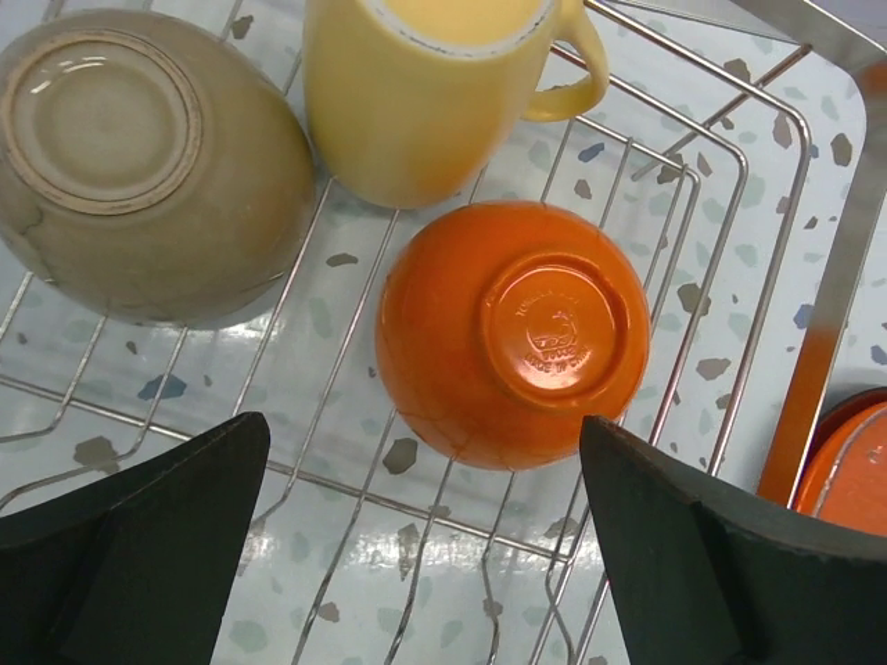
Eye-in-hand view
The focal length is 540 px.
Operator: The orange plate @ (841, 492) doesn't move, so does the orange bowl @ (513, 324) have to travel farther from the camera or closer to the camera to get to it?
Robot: Farther.
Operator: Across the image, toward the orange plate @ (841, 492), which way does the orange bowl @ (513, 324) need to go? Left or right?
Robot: Right.
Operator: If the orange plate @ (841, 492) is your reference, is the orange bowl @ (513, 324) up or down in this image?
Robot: Up.
